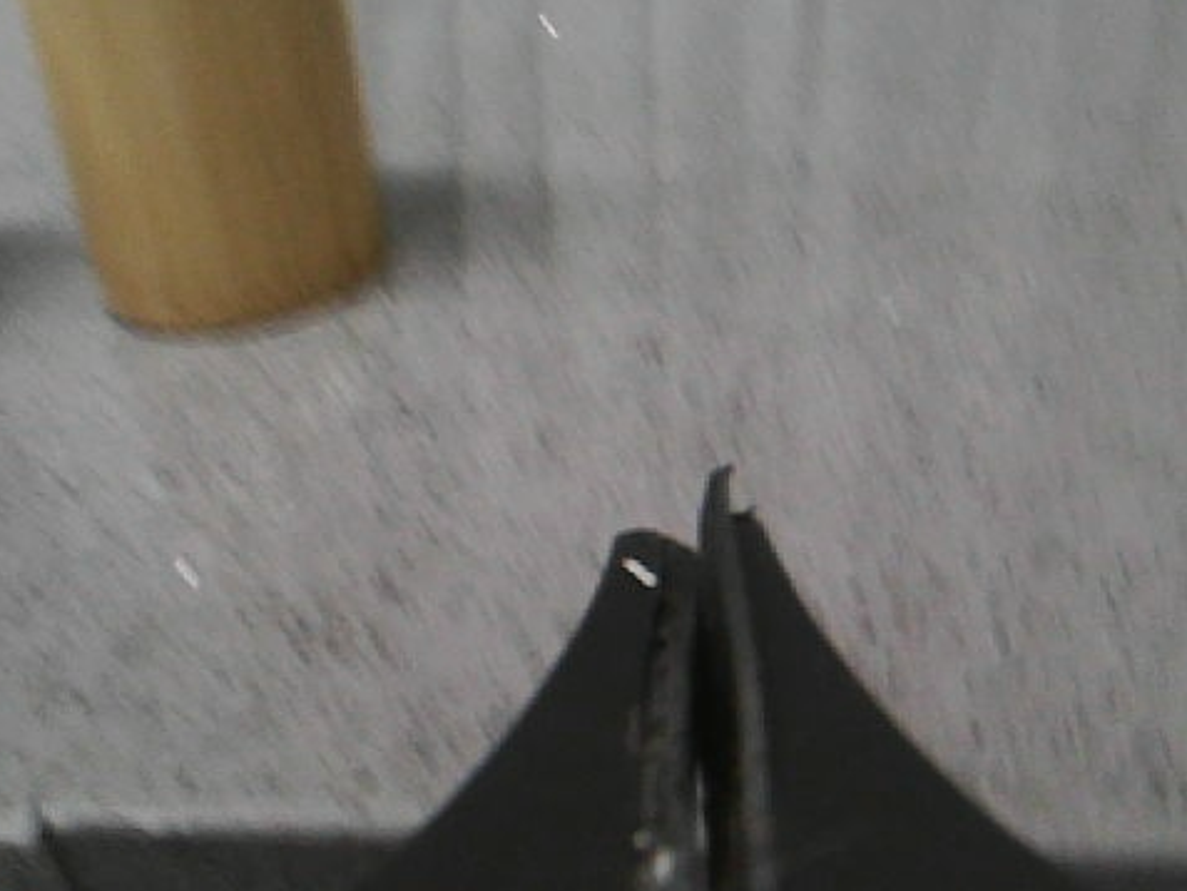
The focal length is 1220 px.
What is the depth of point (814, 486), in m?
0.268
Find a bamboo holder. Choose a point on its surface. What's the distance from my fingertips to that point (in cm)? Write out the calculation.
Where the fingertips would meet: pixel (700, 621), depth ≈ 11.7 cm
Bamboo holder: pixel (192, 65), depth ≈ 28.7 cm
Forward = object depth − fingertip depth = 28.7 − 11.7 = 17.0 cm
Right of the fingertips ≈ -11.4 cm
Down from the fingertips ≈ -8.3 cm
Distance = √(forward² + right² + down²) = √(17.0² + (-11.4)² + (-8.3)²) = 22.1 cm
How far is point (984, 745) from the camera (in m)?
0.206
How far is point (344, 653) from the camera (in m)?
0.232
